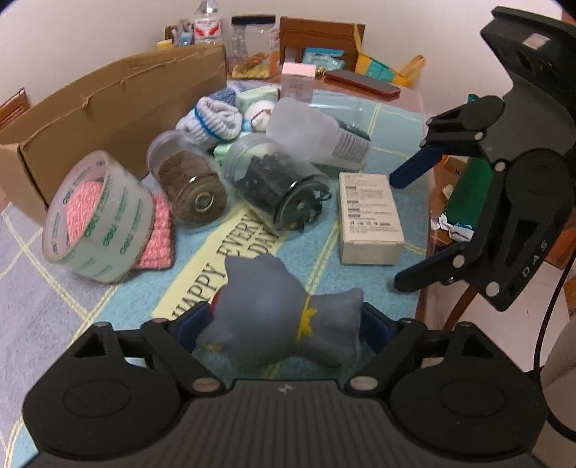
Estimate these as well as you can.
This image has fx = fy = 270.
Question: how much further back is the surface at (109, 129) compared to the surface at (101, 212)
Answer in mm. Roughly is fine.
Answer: 48 mm

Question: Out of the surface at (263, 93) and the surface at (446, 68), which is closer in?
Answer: the surface at (263, 93)

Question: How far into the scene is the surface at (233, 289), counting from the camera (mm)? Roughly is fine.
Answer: 122 mm

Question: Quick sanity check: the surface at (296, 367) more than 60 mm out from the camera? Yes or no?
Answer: yes

